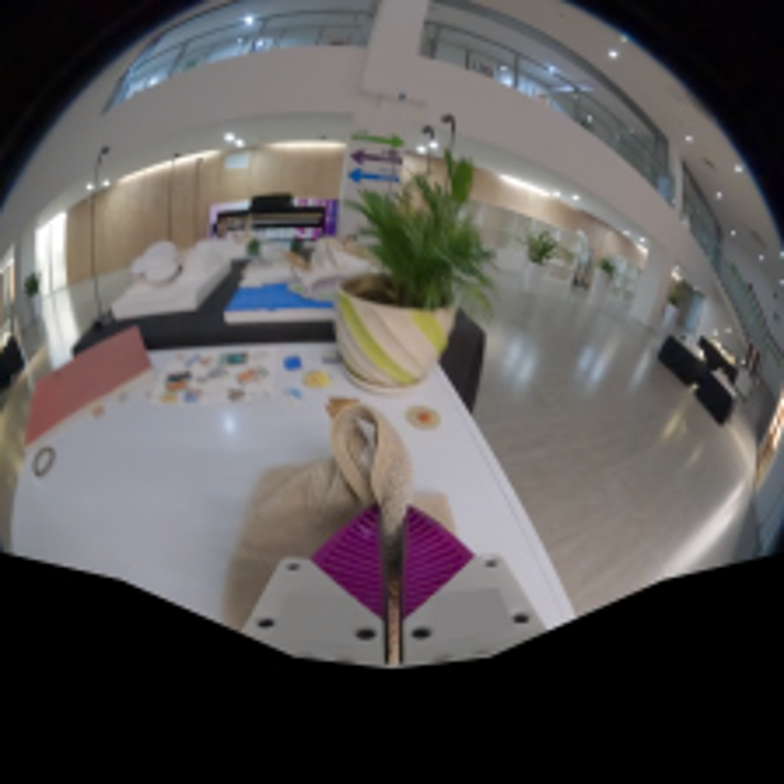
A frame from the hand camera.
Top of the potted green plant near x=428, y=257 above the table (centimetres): 32.7
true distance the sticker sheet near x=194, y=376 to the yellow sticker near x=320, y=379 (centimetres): 22.3
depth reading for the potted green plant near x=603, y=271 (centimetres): 471.9
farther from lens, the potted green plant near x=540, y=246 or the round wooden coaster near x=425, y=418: potted green plant
